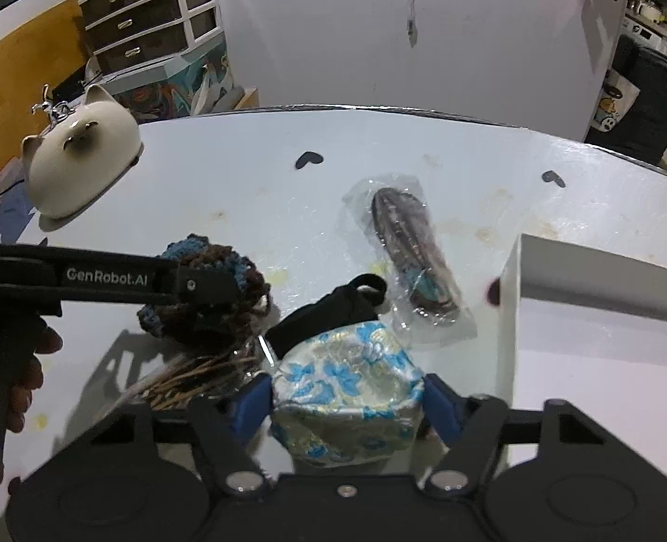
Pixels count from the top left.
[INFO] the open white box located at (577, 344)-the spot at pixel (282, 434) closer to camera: the spot at pixel (282, 434)
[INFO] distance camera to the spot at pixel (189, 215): 0.317 meters
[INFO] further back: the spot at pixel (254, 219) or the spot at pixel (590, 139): the spot at pixel (590, 139)
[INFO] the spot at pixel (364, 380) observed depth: 0.129 meters
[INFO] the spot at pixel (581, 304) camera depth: 0.218 meters
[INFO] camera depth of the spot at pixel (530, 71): 0.762 meters
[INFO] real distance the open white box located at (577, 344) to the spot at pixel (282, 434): 0.209 meters
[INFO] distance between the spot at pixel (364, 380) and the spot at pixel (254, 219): 0.211 meters
